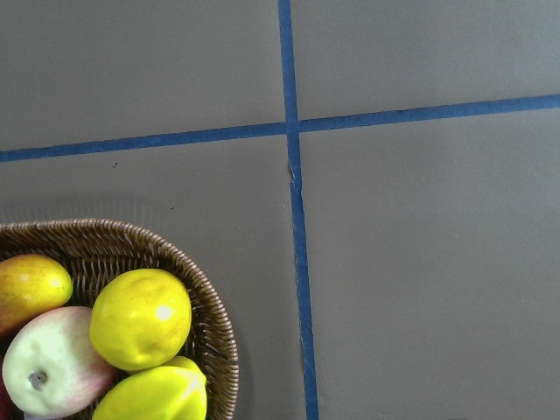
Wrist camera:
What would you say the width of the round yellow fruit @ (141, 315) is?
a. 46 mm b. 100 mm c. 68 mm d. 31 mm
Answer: c
